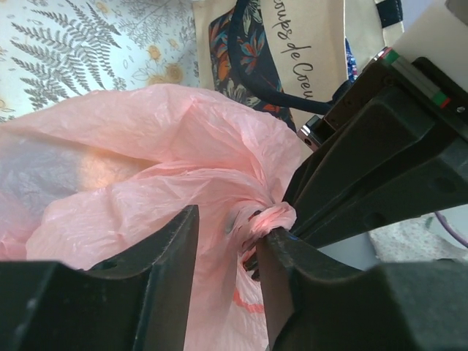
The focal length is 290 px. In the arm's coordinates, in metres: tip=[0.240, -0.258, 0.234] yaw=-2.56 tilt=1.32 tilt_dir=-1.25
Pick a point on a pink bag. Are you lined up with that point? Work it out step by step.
Pink bag: at (101, 166)
Where the gripper would land, going straight down: (212, 215)
Gap right in the picture ≈ -0.019 m
Gap up in the picture ≈ 0.056 m
Picture right, in the arm's axes = (cos(yaw), sin(yaw)) = (cos(-2.56), sin(-2.56)) = (-0.836, -0.549)
Picture up, in the arm's axes = (-sin(yaw), cos(yaw)) = (0.549, -0.836)
Move = gap right * picture right + gap up * picture up = -0.019 * (-0.836, -0.549) + 0.056 * (0.549, -0.836) = (0.047, -0.036) m
Goal = tip + move = (0.240, -0.258) + (0.047, -0.036) = (0.287, -0.294) m
Distance to move = sqrt(0.047^2 + (-0.036)^2) = 0.059 m
Lined up (within 0.02 m)? 0.059 >= 0.02, so no
